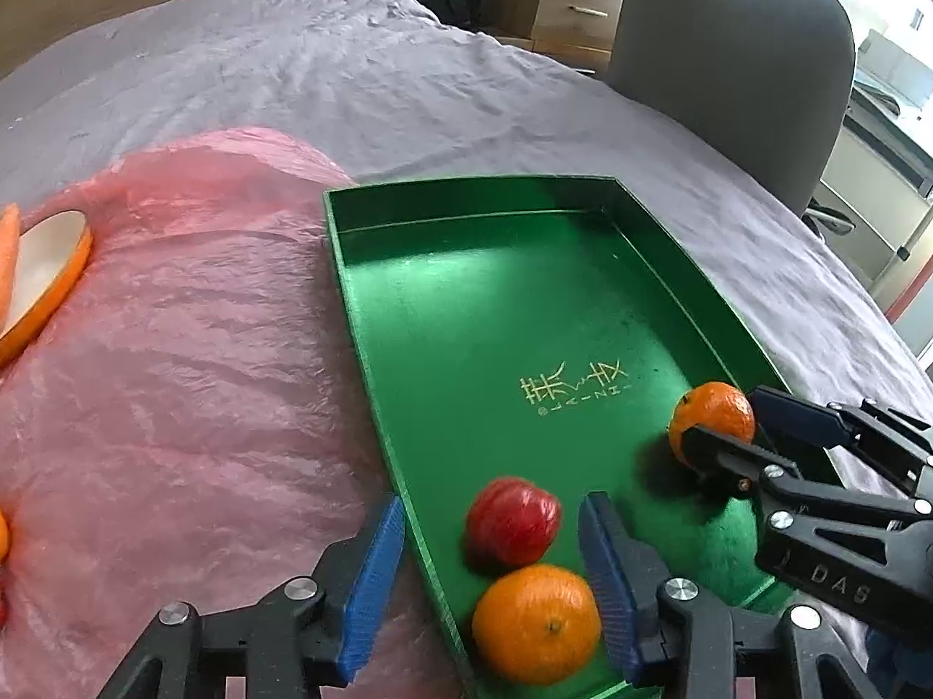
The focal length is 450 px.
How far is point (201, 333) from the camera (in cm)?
19.1
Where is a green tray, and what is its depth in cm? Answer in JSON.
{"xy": [486, 307], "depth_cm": 24.6}
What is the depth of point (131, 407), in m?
0.161
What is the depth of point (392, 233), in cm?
26.9
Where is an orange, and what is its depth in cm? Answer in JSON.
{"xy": [536, 624], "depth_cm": 12.6}
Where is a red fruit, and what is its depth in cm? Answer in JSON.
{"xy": [512, 531], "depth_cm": 15.1}
